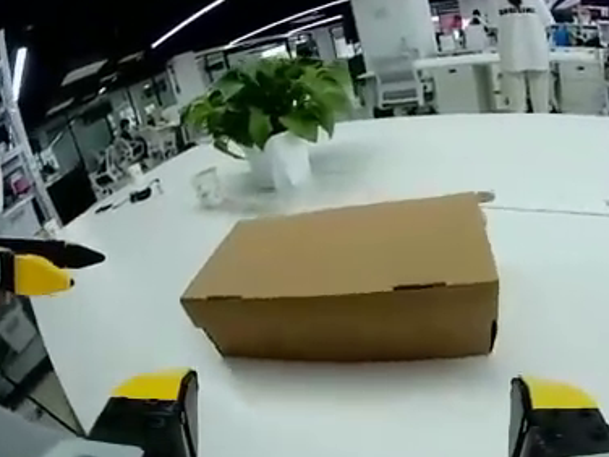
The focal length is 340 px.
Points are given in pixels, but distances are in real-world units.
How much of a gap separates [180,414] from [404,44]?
5.901 m

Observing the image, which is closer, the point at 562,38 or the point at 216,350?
the point at 216,350

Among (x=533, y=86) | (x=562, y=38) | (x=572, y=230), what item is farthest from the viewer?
(x=562, y=38)

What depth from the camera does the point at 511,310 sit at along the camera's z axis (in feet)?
0.957

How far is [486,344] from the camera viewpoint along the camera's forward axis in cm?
25.5

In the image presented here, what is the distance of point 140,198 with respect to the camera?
1177mm

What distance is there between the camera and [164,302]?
1.671 feet

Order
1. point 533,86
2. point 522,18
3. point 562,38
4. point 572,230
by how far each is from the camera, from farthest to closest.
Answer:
point 562,38
point 533,86
point 522,18
point 572,230

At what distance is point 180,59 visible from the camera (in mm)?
5908

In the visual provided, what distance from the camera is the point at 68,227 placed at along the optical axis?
4.085ft

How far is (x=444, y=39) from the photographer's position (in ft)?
15.979

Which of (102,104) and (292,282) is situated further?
(102,104)

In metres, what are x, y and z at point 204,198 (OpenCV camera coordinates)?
(-0.249, -0.073, 0.825)

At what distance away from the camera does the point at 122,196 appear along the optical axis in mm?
1359

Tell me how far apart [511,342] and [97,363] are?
525mm

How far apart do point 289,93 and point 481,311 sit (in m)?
0.605

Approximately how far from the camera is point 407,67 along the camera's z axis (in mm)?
2976

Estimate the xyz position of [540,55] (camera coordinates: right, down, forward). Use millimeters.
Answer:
(1771, -1351, 1929)

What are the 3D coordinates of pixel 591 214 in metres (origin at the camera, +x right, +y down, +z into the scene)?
(0.407, -0.018, 0.363)

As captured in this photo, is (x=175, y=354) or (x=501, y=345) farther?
(x=175, y=354)

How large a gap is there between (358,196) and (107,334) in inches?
20.07

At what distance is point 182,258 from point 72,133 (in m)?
6.240

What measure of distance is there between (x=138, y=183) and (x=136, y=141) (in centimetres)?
449.9
